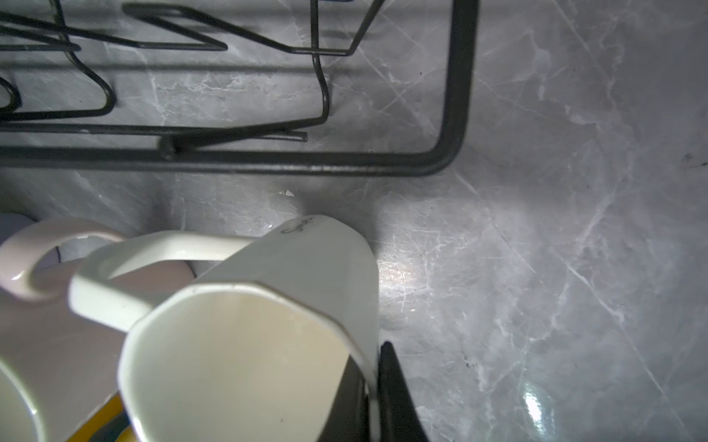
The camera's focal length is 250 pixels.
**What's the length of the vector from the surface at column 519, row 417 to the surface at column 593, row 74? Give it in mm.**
242 mm.

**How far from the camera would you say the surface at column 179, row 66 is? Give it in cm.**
16.1 cm.

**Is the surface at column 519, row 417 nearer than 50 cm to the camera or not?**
Yep.

